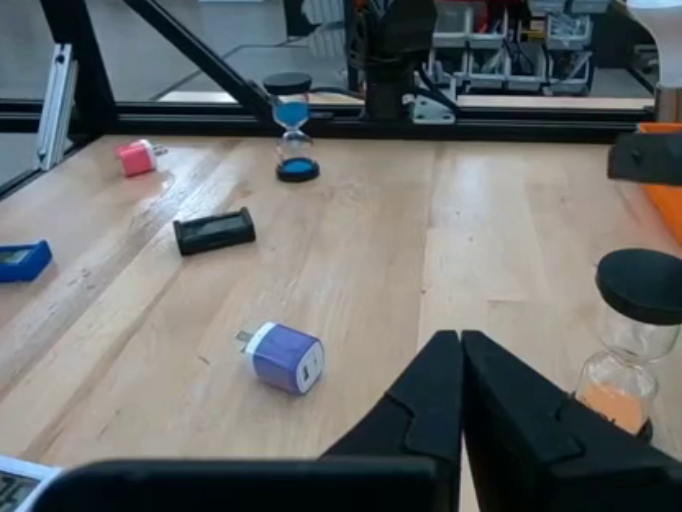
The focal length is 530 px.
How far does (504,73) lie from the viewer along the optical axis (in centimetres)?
223.1

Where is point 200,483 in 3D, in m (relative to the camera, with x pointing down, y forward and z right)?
(0.015, 0.036, -0.009)

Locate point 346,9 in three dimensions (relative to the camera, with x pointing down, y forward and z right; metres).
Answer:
(-1.245, 2.693, 0.037)

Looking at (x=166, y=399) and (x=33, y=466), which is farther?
(x=166, y=399)

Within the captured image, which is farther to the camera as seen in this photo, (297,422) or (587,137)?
(587,137)

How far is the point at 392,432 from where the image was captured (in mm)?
63

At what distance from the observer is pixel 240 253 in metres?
0.465

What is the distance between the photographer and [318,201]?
0.540 meters

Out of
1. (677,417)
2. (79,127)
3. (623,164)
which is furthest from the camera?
(79,127)

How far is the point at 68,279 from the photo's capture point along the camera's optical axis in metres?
0.451

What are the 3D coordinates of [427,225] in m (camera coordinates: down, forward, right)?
(-0.028, 0.482, 0.080)

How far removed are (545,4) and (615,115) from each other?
1699mm

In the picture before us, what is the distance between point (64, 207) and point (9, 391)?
0.881 feet

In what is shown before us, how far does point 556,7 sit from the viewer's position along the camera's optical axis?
2.033 metres

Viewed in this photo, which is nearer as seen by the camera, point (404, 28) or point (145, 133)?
point (404, 28)

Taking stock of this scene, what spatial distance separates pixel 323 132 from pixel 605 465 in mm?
659

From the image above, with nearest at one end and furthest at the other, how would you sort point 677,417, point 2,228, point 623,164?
1. point 623,164
2. point 677,417
3. point 2,228

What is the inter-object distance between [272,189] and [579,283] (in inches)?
12.78

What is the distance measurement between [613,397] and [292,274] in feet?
0.844

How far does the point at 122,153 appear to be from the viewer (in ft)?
2.000

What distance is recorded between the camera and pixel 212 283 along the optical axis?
16.90 inches

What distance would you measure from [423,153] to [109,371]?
1.371ft

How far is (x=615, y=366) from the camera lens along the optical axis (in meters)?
0.249
